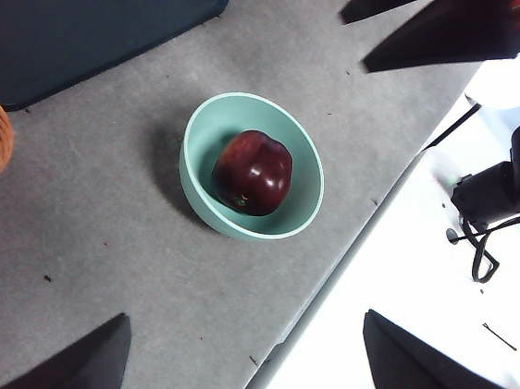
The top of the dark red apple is 0.054 m above the table.
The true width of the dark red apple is 0.060 m.
